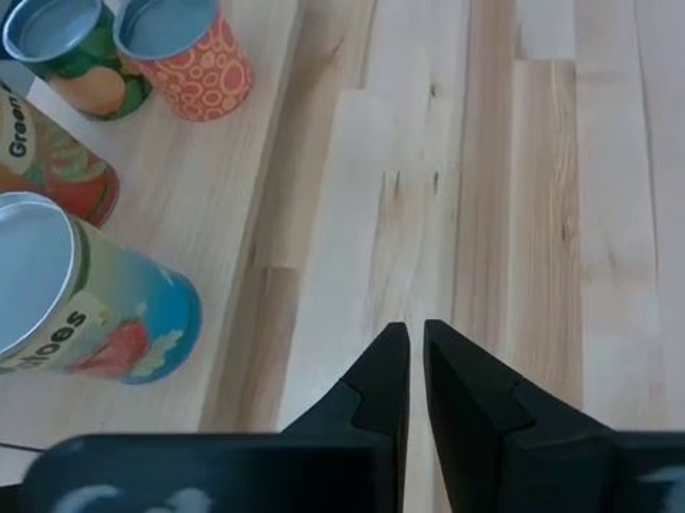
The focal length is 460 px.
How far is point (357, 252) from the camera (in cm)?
31.3
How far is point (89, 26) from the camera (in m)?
0.273
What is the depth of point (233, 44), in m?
0.286
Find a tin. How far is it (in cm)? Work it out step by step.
Pixel: (39, 298)
Edge pixels: (50, 369), (62, 210)
Size in pixels = sqrt((62 - 50)^2 + (369 - 210)^2) = 159 px
True size ≈ 6.3 cm
Distance from the camera = focal length * true size / size in pixels = 460 * 6.3 / 159 = 18.2 cm
